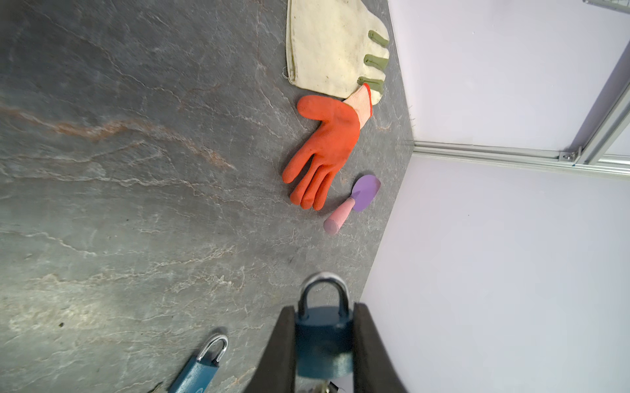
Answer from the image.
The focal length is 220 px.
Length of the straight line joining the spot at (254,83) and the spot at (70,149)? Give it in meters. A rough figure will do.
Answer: around 0.15 m
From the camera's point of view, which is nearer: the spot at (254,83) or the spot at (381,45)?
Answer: the spot at (254,83)
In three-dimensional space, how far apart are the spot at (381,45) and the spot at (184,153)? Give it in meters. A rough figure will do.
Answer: around 0.37 m
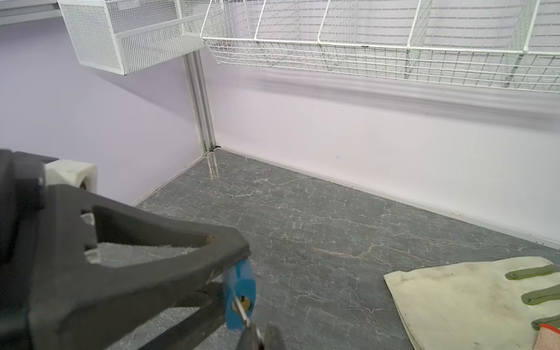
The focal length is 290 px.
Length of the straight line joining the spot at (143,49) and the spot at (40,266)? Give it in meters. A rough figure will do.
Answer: around 0.49 m
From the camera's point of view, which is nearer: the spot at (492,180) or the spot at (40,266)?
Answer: the spot at (40,266)
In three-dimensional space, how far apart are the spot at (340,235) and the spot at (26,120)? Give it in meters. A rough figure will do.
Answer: around 0.59 m
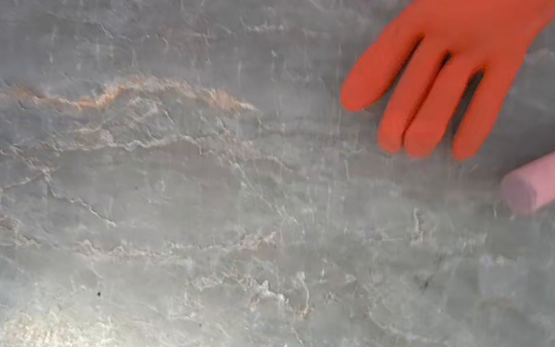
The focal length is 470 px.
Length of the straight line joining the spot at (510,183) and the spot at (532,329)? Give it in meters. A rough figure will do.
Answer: around 0.10 m
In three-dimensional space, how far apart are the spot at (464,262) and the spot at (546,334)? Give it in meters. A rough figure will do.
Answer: around 0.07 m
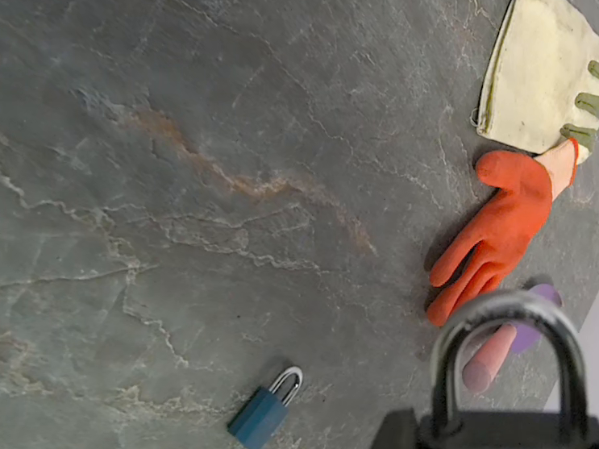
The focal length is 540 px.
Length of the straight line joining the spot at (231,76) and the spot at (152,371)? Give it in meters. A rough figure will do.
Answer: around 0.12 m
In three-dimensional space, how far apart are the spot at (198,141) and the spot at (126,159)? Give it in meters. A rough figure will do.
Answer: around 0.03 m
